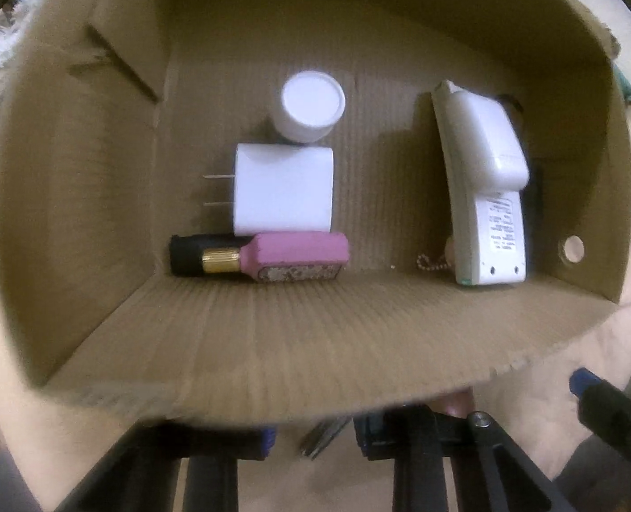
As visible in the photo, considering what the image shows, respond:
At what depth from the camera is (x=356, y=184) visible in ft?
0.452

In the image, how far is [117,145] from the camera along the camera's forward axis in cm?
7.6

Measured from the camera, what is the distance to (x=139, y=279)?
0.102 metres

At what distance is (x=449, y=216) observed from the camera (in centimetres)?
15.1

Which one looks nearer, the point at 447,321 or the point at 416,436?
the point at 416,436

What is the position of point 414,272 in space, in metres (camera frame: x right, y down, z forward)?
(0.055, 0.009, 0.144)

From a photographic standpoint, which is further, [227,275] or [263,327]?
[227,275]

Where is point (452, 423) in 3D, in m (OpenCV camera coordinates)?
(0.041, 0.048, 0.062)

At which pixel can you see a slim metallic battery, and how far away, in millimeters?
[323,436], 116 millimeters

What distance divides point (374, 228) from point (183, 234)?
97 mm

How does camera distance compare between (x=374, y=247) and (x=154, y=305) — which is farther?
(x=374, y=247)

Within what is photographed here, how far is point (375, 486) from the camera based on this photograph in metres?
0.114

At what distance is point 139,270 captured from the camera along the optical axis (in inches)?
4.03

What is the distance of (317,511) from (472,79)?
0.293m

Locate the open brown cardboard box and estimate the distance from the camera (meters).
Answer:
(318, 337), 0.075 meters

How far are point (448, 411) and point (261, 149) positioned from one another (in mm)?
174

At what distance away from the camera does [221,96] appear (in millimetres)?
116

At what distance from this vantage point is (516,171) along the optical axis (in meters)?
0.100

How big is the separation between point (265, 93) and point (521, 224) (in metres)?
0.156
